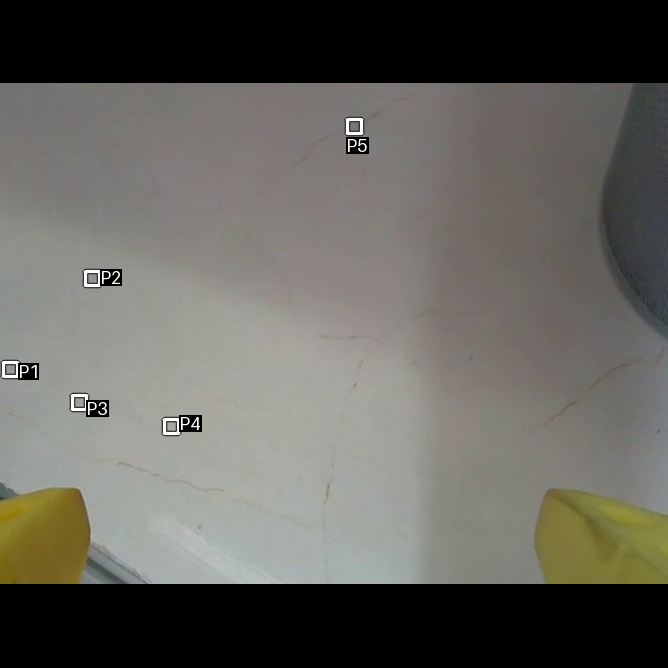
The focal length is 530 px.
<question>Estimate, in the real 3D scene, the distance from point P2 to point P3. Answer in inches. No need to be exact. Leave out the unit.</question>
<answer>4</answer>
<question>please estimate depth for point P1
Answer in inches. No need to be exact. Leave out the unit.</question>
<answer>18</answer>
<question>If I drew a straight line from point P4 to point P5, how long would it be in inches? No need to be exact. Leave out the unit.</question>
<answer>11</answer>
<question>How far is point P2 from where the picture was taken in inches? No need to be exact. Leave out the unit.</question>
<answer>18</answer>
